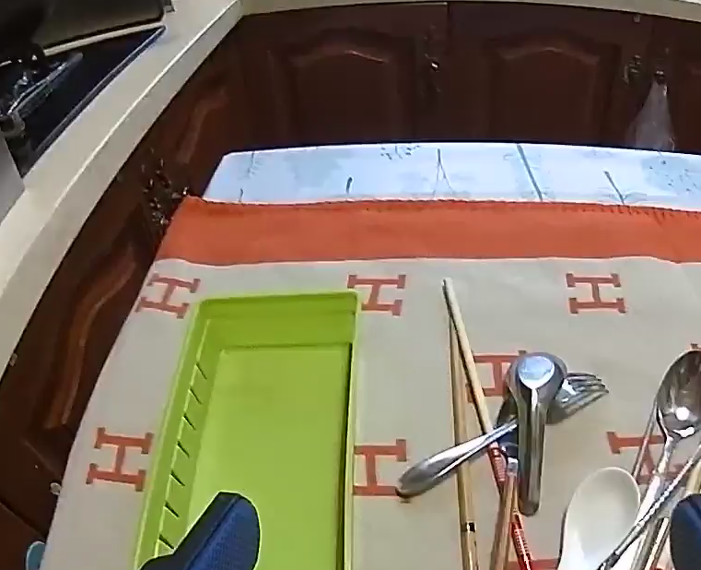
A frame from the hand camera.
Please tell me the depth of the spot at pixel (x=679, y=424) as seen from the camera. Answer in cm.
32.4
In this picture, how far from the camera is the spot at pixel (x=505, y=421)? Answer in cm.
36.8
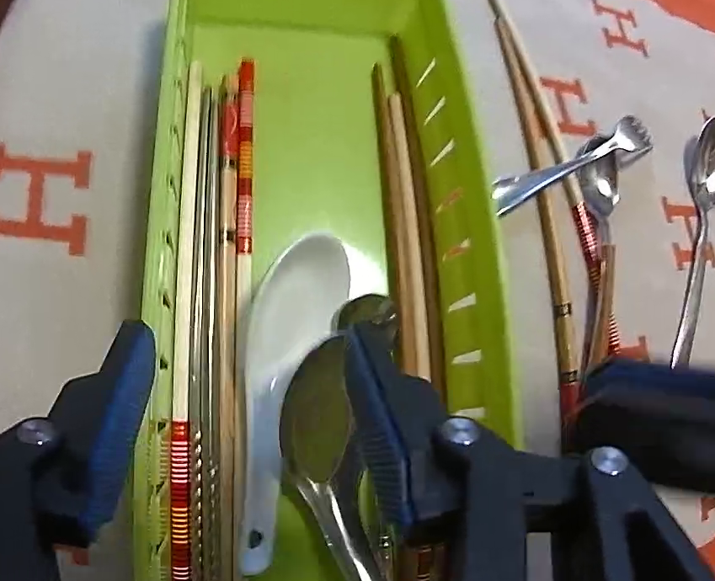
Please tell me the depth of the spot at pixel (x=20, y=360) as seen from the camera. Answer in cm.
16.0
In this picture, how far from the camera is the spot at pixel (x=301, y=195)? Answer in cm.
20.6
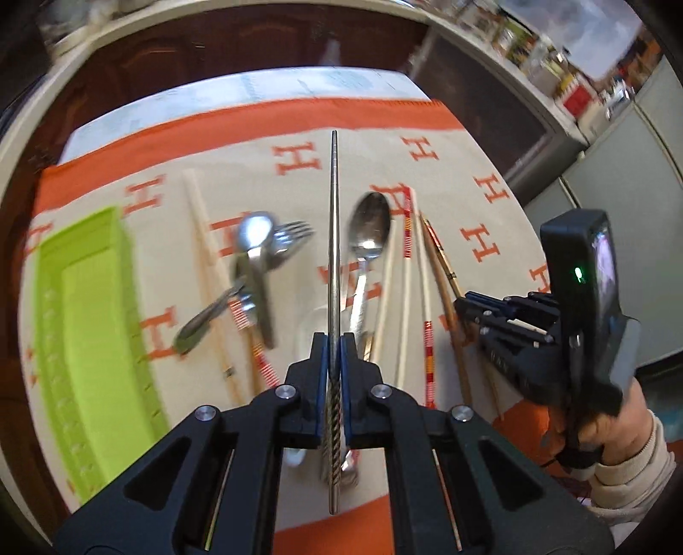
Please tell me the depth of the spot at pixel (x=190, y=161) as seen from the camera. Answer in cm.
24.2
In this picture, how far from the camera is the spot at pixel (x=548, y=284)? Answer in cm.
27.7
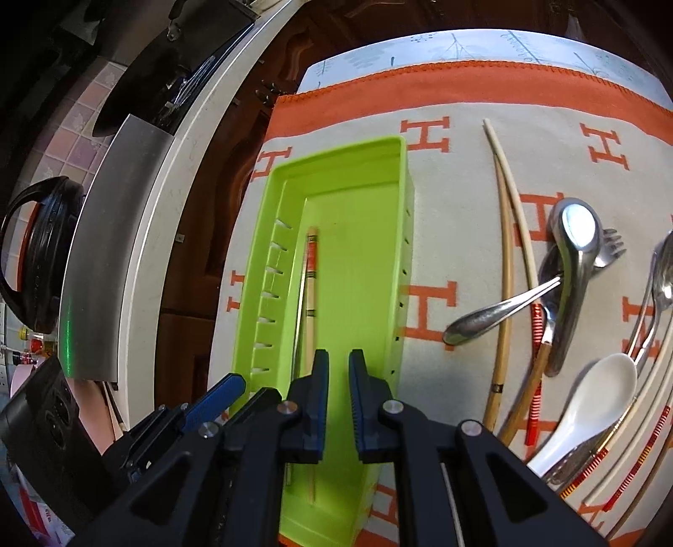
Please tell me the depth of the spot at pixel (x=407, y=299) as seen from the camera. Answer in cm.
16.4
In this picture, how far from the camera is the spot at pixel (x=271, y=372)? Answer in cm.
20.3
